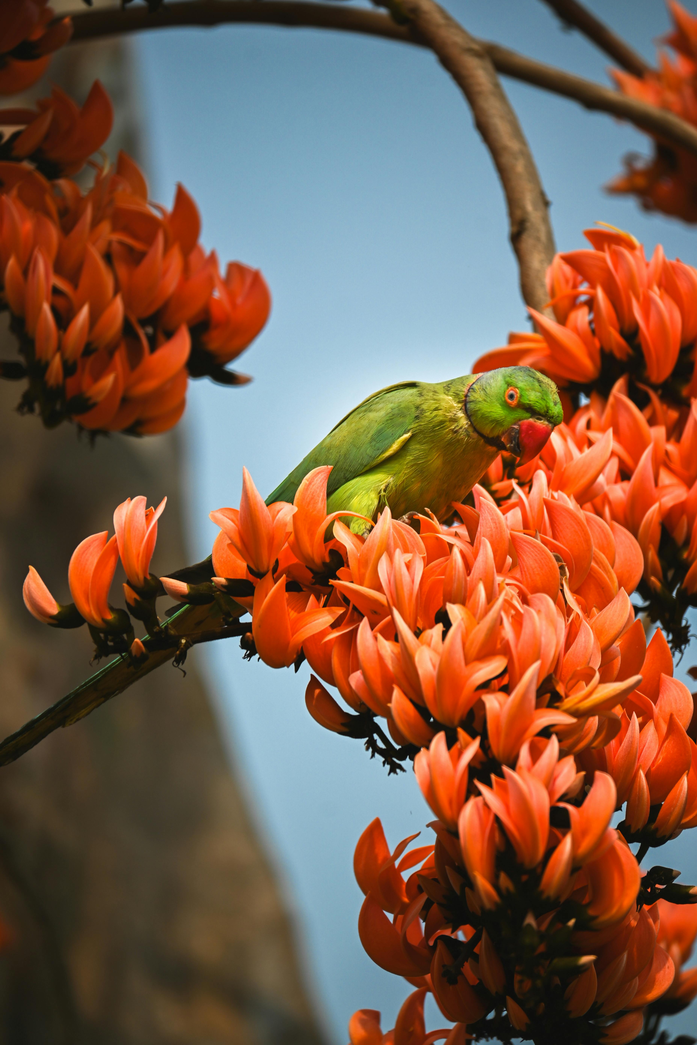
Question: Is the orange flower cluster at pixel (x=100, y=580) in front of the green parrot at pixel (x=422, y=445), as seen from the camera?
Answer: Yes

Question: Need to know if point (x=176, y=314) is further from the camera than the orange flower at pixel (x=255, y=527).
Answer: Yes

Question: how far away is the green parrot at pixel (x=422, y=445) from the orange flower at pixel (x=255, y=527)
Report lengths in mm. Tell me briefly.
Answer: Approximately 235 mm.

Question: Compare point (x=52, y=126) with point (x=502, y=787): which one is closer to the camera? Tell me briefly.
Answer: Should be point (x=502, y=787).

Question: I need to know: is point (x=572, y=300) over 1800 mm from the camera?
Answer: No

